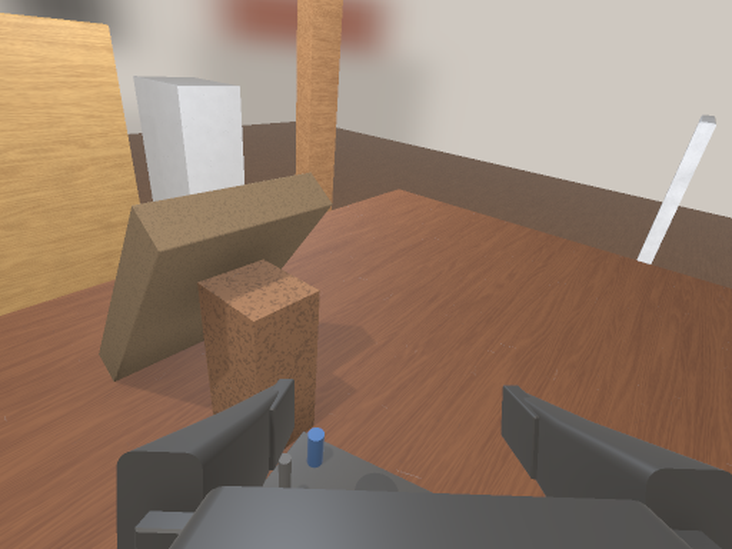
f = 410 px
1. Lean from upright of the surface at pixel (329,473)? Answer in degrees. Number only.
90
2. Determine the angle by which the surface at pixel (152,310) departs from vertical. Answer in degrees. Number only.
37
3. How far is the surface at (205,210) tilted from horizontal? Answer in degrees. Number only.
37
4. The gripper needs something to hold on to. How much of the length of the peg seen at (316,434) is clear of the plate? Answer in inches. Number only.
1.0
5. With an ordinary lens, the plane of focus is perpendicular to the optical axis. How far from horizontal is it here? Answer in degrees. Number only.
62
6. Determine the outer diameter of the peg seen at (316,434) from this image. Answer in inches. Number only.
0.4
